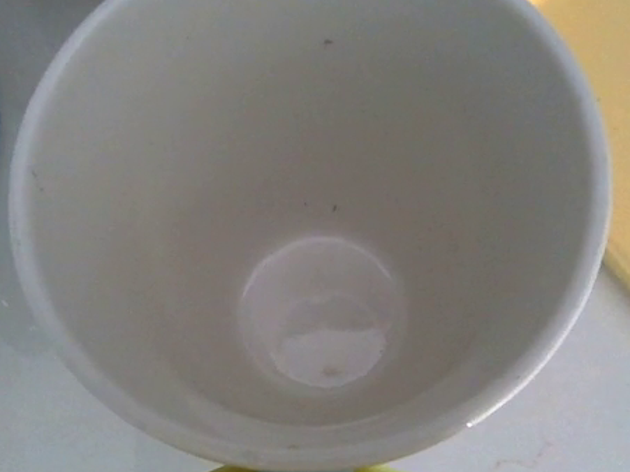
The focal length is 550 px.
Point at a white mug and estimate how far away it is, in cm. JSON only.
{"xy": [310, 180], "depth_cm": 13.3}
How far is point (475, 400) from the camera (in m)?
0.06
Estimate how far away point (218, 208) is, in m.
0.13
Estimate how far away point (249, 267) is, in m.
0.15
